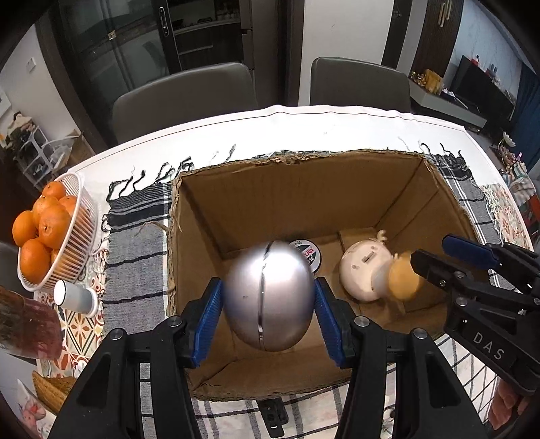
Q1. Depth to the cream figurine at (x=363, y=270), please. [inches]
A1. 8.1 inches.

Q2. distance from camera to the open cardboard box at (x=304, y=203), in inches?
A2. 7.6 inches.

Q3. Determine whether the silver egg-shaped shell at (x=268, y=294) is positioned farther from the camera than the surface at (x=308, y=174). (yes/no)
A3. No.

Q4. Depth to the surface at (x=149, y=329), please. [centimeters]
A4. 21.9 centimeters.

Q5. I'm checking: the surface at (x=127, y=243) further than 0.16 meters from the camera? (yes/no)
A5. Yes.

